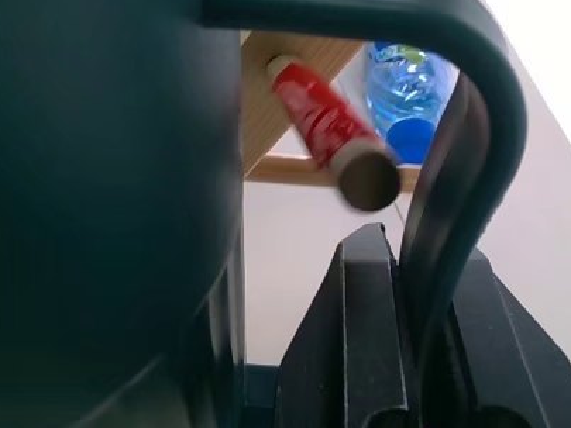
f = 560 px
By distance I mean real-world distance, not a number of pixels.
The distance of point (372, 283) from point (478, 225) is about 1.7 centimetres.
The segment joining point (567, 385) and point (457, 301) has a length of 1.5 centimetres.
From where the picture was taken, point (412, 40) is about 5.6 centimetres away.
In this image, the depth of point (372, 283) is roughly 7.2 centimetres.
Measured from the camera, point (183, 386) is 7.4 centimetres away.
